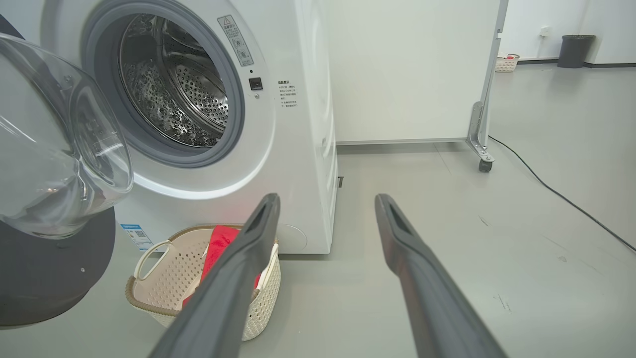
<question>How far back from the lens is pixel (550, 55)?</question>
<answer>I'd say 251.9 centimetres.</answer>
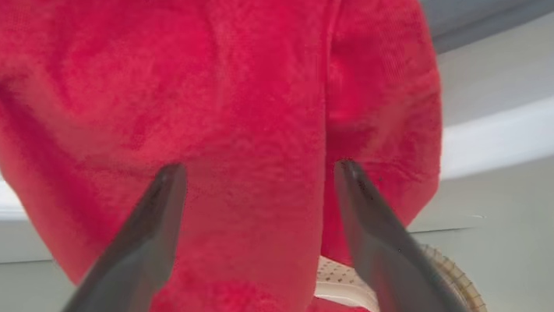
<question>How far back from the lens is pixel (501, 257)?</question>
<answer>I'd say 40.8 centimetres.</answer>
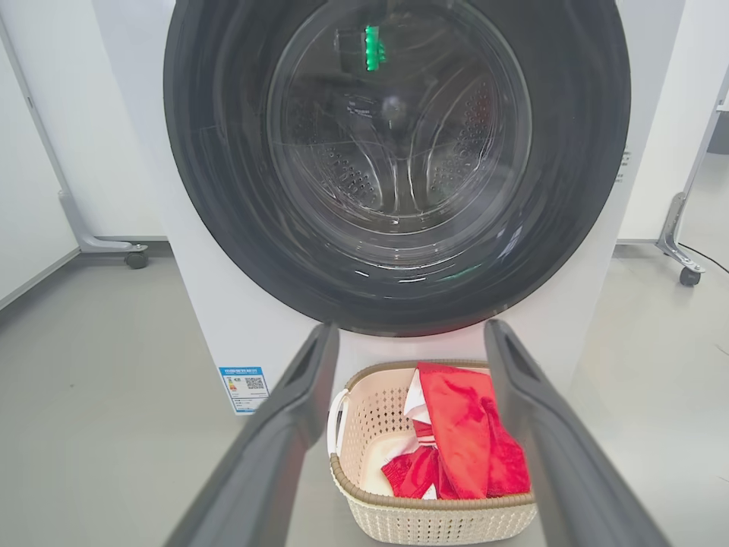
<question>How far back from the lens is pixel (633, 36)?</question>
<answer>I'd say 34.9 centimetres.</answer>
